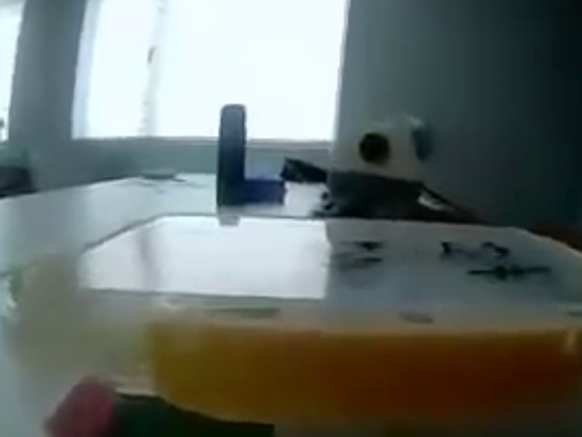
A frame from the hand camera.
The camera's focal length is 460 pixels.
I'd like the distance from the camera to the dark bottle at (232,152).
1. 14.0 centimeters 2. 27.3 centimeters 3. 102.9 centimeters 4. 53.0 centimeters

3.

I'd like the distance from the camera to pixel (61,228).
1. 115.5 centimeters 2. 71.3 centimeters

2.

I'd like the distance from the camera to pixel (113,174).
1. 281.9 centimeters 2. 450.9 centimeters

1.

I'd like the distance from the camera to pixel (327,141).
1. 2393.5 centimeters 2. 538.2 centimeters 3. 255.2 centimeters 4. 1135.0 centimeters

3.

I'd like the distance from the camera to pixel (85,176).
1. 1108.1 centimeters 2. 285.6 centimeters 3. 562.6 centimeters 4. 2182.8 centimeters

2.

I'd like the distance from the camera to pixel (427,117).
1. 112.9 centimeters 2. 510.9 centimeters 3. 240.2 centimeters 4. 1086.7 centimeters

3.

